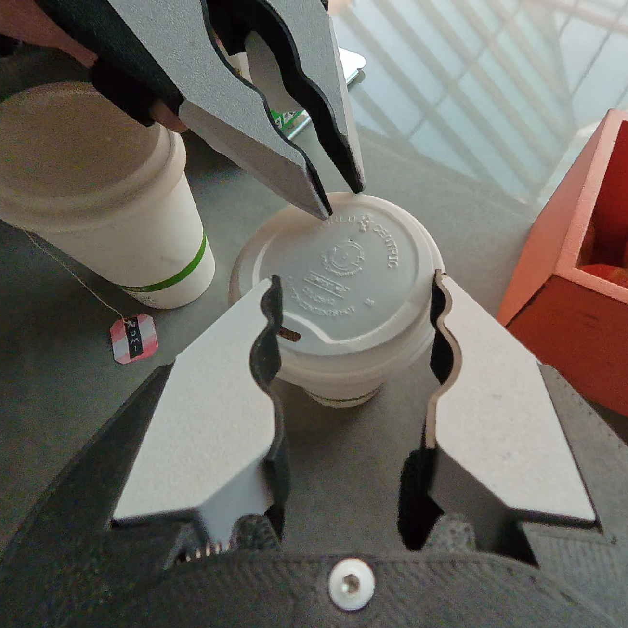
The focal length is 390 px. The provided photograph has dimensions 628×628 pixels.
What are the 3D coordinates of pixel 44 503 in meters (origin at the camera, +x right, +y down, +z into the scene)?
(-0.043, 0.030, 0.067)

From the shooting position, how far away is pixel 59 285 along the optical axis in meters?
0.306

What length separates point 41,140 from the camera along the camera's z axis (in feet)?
0.635

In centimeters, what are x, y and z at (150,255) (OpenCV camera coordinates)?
(-8.9, -3.2, 22.9)

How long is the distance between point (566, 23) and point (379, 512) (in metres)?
0.537

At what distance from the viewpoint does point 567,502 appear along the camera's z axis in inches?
2.31

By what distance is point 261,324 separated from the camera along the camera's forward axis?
0.106m

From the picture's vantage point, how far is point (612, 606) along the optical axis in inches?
1.83

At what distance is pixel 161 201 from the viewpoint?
0.677 ft

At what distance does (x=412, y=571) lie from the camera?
0.049 meters

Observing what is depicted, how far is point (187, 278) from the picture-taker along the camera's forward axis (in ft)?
0.875

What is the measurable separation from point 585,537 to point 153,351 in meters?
0.268

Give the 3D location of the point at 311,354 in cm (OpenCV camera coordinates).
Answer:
(0.0, 1.5, 14.1)

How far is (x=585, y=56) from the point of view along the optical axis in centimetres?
38.2

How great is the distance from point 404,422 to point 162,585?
20.7 cm

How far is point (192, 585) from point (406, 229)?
0.141 metres
